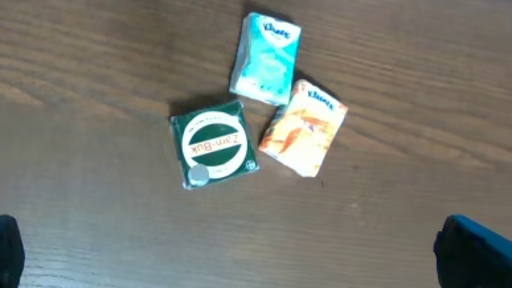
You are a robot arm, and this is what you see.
1. Give the straight-line distance between the tissue packet seen at <267, 50> and the tool tip. Reply in plain English.
The Euclidean distance from the gripper fingertips to the tissue packet seen at <267, 50> is 29.4 cm.
